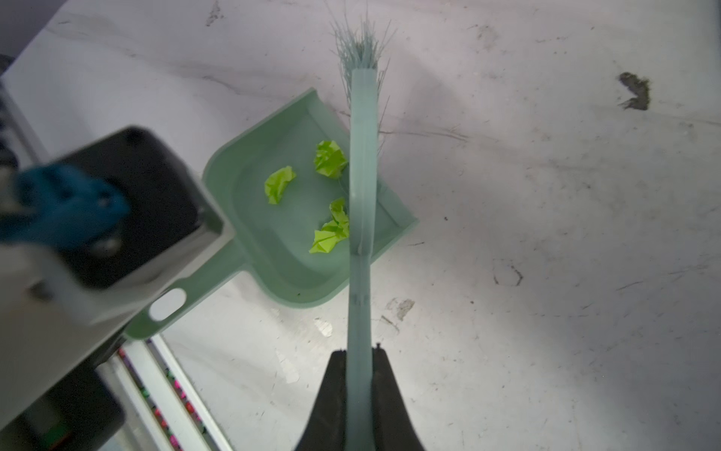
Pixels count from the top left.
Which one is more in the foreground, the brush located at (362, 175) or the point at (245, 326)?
The brush located at (362, 175).
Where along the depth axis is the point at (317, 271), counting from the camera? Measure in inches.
About 8.7 inches.
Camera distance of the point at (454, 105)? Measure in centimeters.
About 22.2 centimeters.
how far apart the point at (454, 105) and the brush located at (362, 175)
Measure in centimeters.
About 17.5 centimeters.
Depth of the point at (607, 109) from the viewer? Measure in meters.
About 0.203 meters.
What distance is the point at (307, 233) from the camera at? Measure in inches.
About 8.8 inches.
